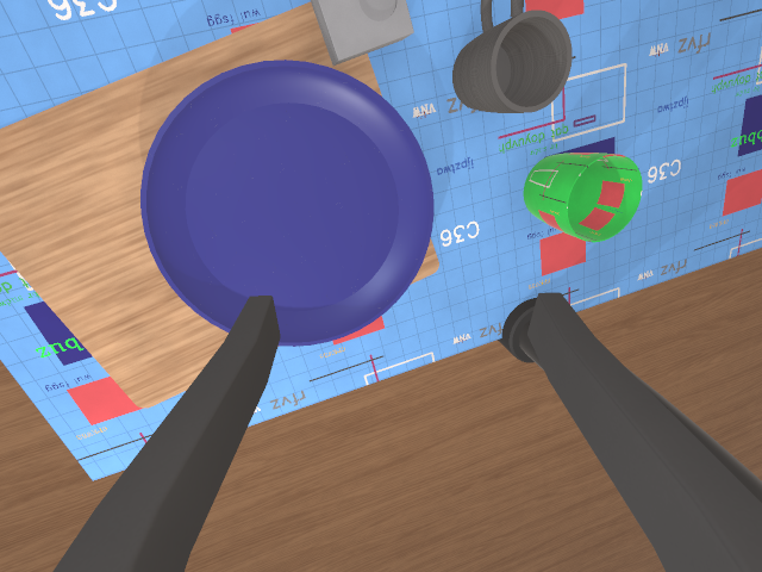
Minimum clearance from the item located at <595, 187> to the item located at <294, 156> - 11.9 centimetres
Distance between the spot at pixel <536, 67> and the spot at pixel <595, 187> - 16.3 centimetres
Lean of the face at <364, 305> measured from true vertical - 55 degrees
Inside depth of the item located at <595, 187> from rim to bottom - 7.8 centimetres
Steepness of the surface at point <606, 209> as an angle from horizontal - 87 degrees
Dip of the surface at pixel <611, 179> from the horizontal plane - 87 degrees
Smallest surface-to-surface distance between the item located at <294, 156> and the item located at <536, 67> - 6.3 centimetres
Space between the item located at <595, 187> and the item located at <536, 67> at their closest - 7.5 centimetres
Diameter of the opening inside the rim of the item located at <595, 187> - 8.5 centimetres
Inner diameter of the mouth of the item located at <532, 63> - 6.6 centimetres
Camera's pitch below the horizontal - 64 degrees
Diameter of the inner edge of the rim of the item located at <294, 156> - 26.9 centimetres
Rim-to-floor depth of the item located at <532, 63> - 8.3 centimetres
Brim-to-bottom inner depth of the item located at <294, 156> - 2.2 centimetres
